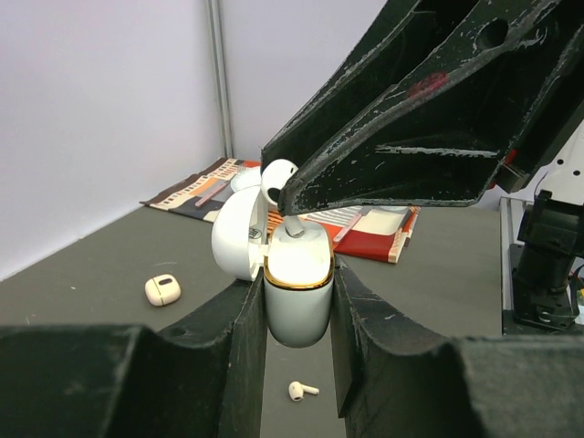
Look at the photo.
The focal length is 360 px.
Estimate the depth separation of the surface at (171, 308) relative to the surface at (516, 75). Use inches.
Approximately 15.0 inches.

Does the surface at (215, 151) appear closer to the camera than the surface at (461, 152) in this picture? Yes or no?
No.

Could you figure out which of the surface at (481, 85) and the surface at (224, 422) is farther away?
I'd go with the surface at (481, 85).

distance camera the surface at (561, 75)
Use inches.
I'd estimate 4.4 inches.

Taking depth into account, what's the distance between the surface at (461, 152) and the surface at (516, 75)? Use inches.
I'd say 1.2 inches.

